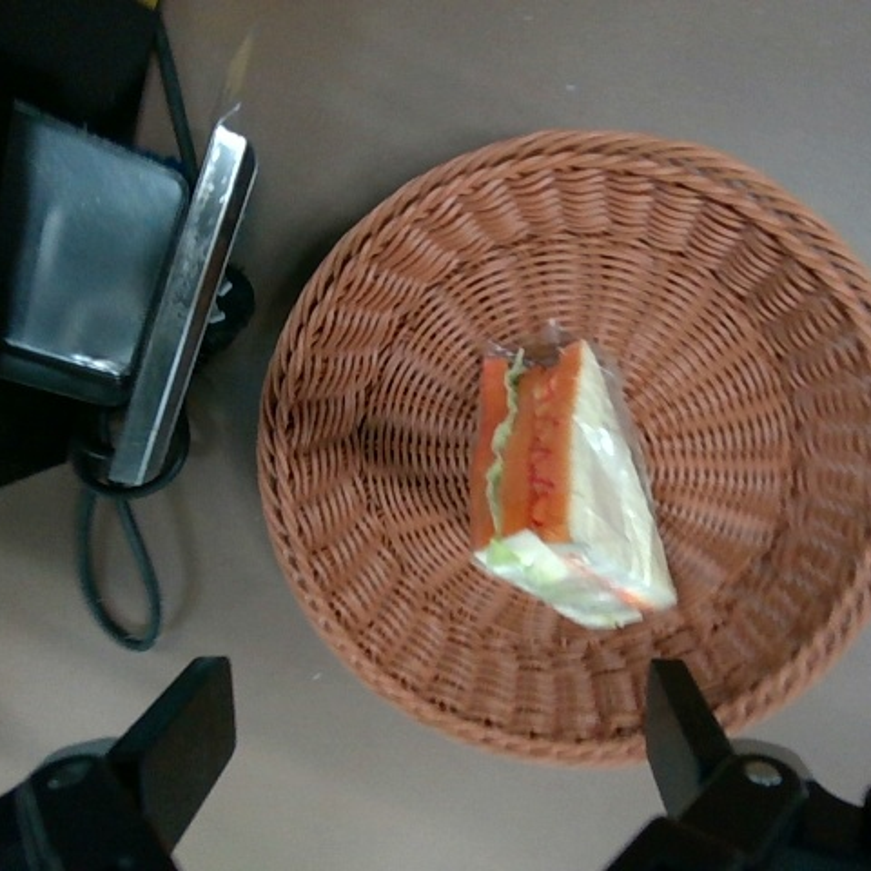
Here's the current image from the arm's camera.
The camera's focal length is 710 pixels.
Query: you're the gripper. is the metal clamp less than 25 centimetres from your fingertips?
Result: yes
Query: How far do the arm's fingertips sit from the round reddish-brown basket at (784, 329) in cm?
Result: 23.6
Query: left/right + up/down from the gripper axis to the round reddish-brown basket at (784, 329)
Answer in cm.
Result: right by 14.4 and up by 7.8
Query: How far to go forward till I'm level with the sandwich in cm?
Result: 9.3
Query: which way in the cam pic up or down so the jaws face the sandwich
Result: up
